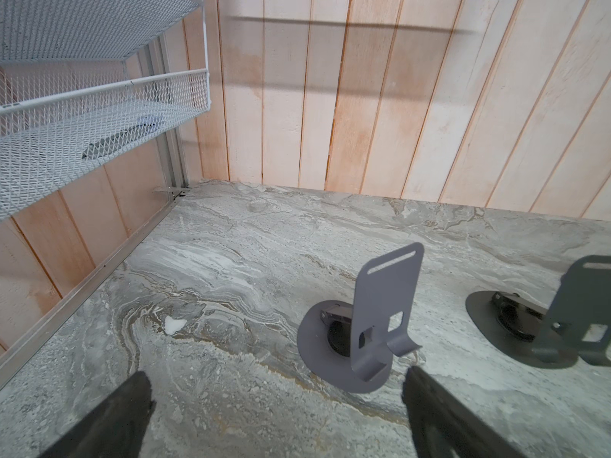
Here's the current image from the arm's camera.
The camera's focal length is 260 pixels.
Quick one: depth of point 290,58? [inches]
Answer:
15.8 inches
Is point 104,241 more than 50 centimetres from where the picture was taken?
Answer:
no
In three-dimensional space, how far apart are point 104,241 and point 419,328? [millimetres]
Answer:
416 millimetres
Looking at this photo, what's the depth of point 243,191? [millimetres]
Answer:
451 millimetres
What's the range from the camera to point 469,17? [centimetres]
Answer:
37.3 centimetres
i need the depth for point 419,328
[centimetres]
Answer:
26.0 centimetres
